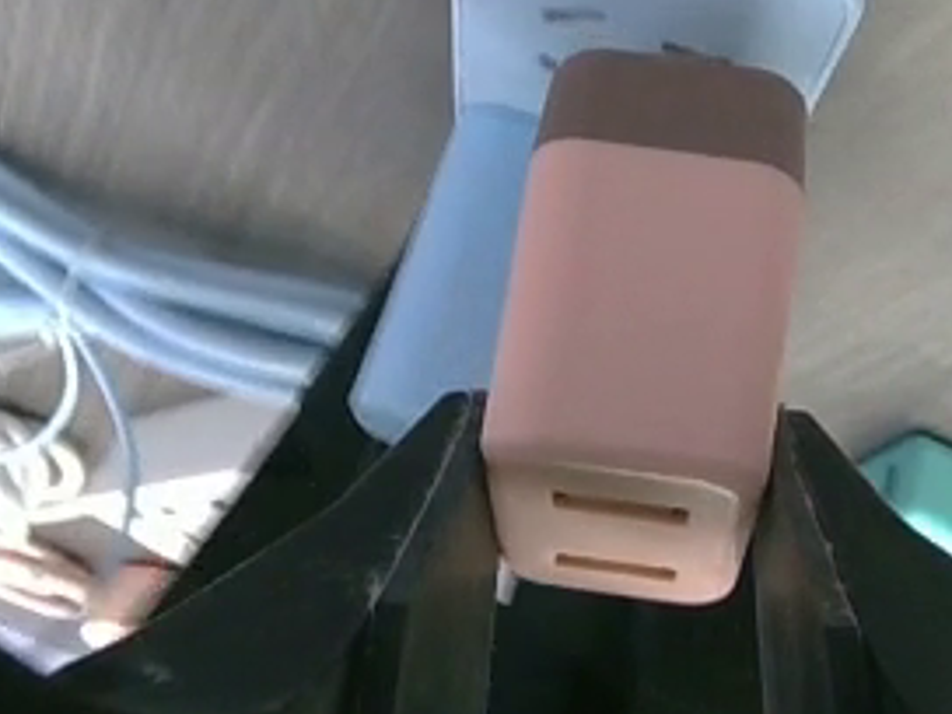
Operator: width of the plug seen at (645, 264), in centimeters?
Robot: roughly 2.5 cm
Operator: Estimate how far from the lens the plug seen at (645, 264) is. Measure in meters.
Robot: roughly 0.124 m
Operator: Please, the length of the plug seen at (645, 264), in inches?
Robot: roughly 2.1 in
